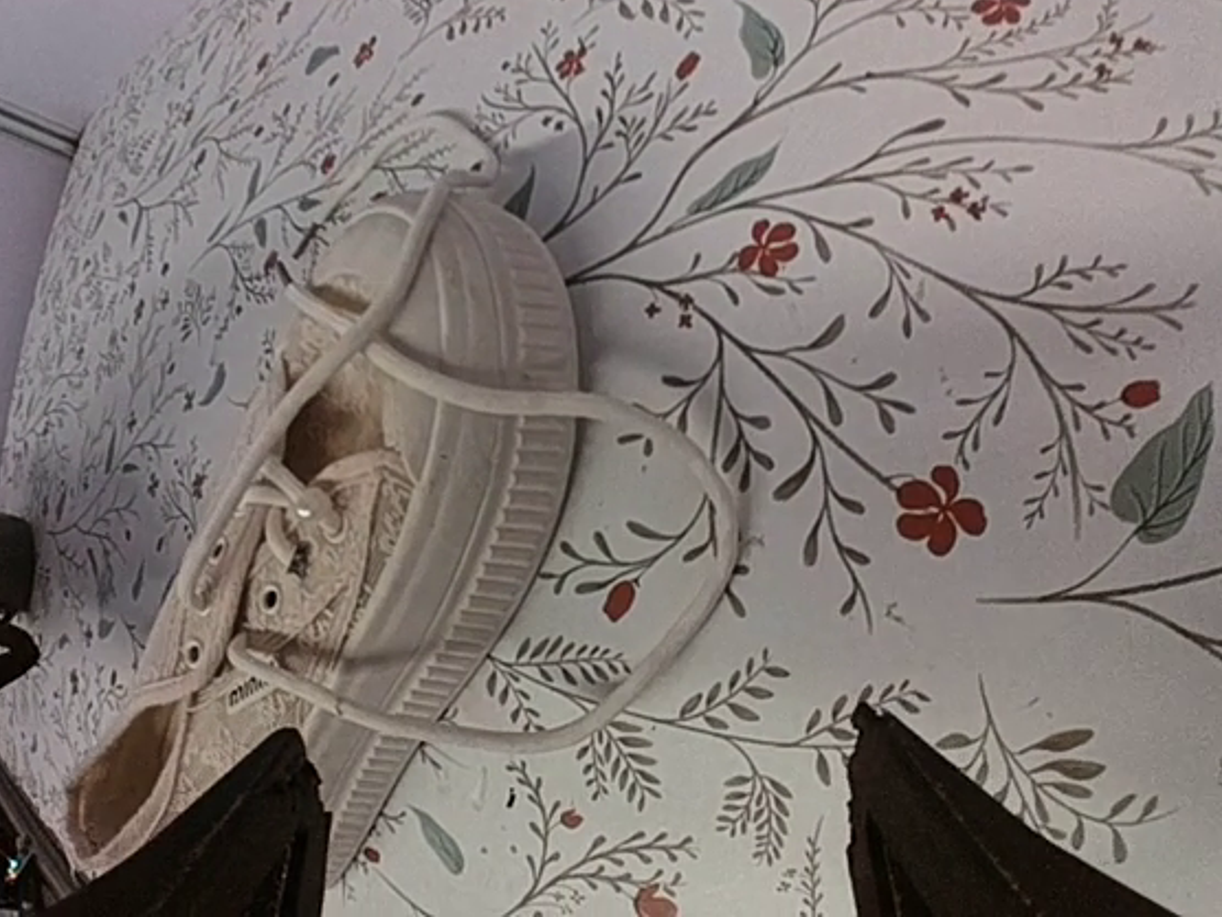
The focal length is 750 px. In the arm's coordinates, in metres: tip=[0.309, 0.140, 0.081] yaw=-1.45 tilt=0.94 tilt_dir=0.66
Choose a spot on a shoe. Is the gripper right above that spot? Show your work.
Shoe: at (374, 537)
Spot straight below the gripper: (780, 707)
Error right in the picture ~ -0.080 m
Error up in the picture ~ 0.041 m
Picture right, in the arm's axes = (cos(yaw), sin(yaw)) = (cos(-1.45), sin(-1.45)) = (0.121, -0.993)
Picture up, in the arm's axes = (-sin(yaw), cos(yaw)) = (0.993, 0.121)
Move = error right * picture right + error up * picture up = -0.080 * (0.121, -0.993) + 0.041 * (0.993, 0.121) = (0.031, 0.084) m
Target = tip + move = (0.309, 0.140) + (0.031, 0.084) = (0.340, 0.224) m
Distance to move = sqrt(0.031**2 + 0.084**2) = 0.090 m
Lined up (within 0.02 m)? 0.090 >= 0.02, so no
